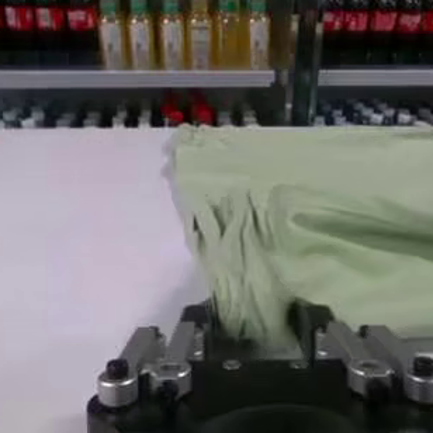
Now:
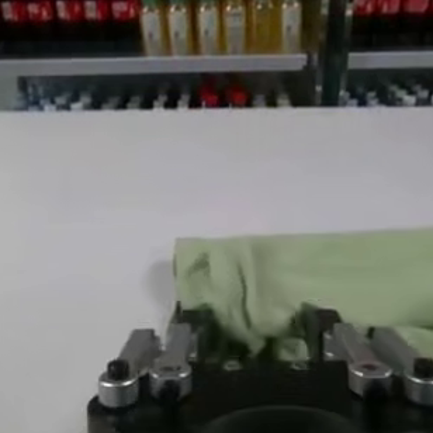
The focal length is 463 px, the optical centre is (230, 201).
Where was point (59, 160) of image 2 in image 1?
[17, 190]
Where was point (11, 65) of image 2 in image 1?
out of view
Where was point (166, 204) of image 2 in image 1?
[158, 246]
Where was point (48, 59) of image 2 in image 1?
out of view
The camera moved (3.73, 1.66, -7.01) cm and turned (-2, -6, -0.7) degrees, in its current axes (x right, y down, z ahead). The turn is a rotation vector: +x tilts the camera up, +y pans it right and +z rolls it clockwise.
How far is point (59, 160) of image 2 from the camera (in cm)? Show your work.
Match in image 1: (17, 190)
Lens distortion: small
Corrected for the turn = (17, 190) rotated by (2, 6, 0.7) degrees = (73, 172)
Parallax in x = 73 - 59 = 14 px
Pixels from centre = 73 - 230 = -157 px
Depth = (focal length * move right - pixels from centre * move ahead) / parallax = (463 * 3.73 - (-157) * (-7.01)) / 14 = (1726.99 - 1100.57) / 14 = 626.42 / 14 = 44.7 cm
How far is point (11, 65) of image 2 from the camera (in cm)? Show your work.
Match in image 1: out of view, so can't triangulate
Depth by eye ~ 119.0 cm
